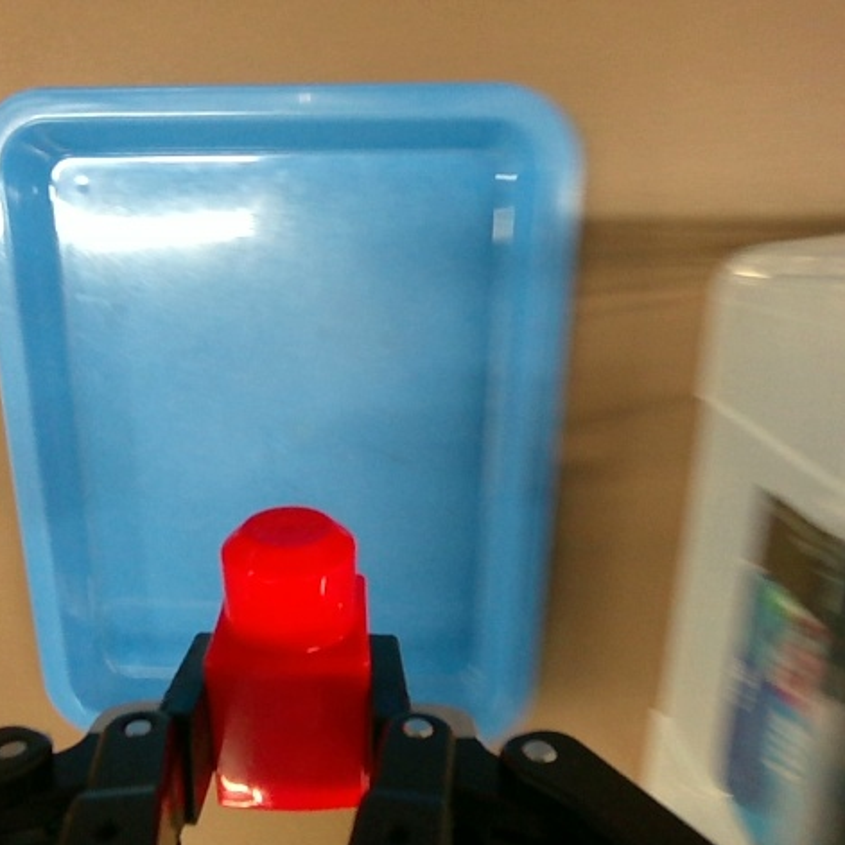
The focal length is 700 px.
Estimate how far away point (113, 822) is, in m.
0.087
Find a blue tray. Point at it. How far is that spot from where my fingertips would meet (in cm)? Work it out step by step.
Where the fingertips would meet: pixel (293, 701), depth ≈ 16.4 cm
Blue tray: pixel (270, 296), depth ≈ 33.6 cm
Forward = object depth − fingertip depth = 33.6 − 16.4 = 17.2 cm
Right of the fingertips ≈ -2.2 cm
Down from the fingertips ≈ -13.0 cm
Total distance = √(forward² + right² + down²) = √(17.2² + (-2.2)² + (-13.0)²) = 21.7 cm
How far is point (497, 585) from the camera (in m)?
0.359
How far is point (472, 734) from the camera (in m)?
0.129
